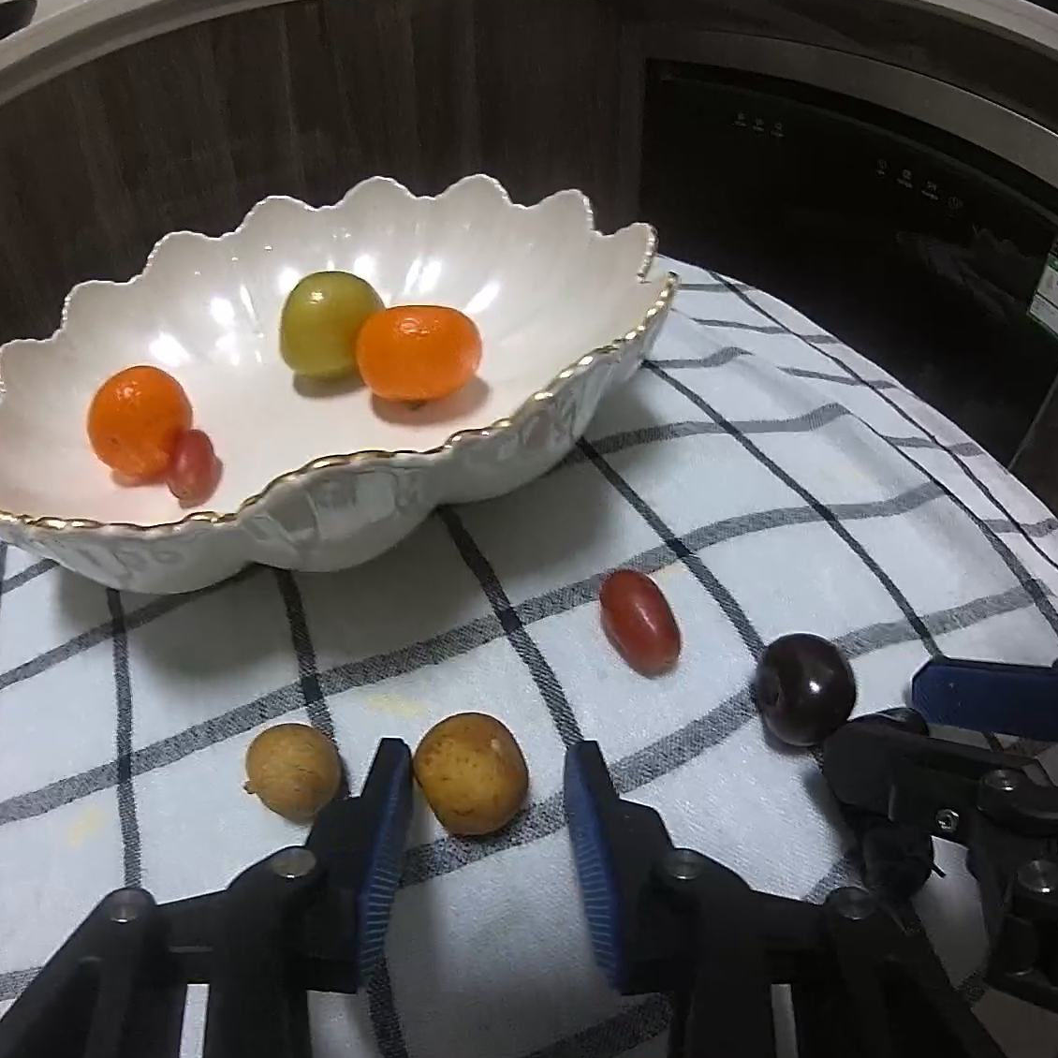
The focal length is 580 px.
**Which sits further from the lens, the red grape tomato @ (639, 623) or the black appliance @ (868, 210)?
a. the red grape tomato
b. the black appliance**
b.

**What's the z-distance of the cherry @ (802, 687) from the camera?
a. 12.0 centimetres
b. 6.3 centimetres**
a.

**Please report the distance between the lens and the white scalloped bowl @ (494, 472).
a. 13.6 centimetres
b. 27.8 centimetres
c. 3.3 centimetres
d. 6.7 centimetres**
a.

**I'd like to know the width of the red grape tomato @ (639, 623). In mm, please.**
18 millimetres

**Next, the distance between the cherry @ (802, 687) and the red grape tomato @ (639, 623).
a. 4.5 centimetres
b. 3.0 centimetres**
a.

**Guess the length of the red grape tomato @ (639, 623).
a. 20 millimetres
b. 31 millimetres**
b.

